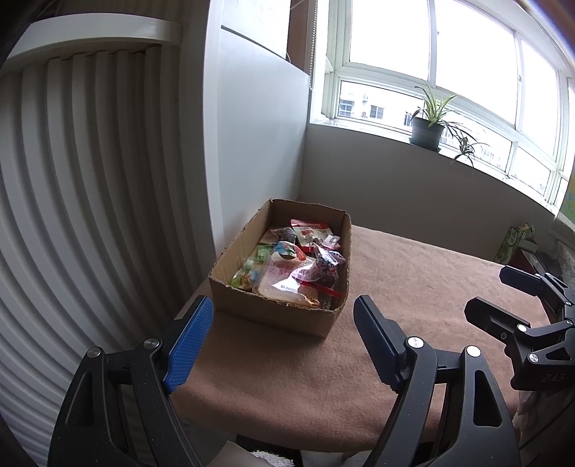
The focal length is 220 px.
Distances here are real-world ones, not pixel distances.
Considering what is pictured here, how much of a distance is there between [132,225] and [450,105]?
73.00 inches

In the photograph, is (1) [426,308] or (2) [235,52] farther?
(1) [426,308]

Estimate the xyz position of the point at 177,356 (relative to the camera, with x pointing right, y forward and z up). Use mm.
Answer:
(-40, 68, -44)

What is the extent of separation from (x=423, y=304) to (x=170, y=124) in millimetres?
484

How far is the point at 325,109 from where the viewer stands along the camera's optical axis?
4.358ft

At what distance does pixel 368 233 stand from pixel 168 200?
0.420 meters

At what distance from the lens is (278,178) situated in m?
0.628

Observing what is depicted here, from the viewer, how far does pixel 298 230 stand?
0.409 metres

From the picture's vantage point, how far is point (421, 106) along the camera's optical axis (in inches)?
45.12

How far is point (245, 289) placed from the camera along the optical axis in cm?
30.0

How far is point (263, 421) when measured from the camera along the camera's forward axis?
0.557 feet

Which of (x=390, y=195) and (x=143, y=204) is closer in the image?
(x=143, y=204)

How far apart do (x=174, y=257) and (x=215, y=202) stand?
17.4 cm

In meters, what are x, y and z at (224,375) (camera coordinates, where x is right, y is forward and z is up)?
(-0.068, 0.212, -0.156)

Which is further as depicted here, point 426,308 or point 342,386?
point 426,308

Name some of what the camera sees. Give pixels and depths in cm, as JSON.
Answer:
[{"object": "snacks", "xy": [298, 266], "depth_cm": 31.5}, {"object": "cardboard box", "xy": [277, 313], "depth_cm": 24.6}]

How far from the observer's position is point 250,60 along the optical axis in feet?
0.958

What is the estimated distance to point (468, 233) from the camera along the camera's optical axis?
30.69 inches
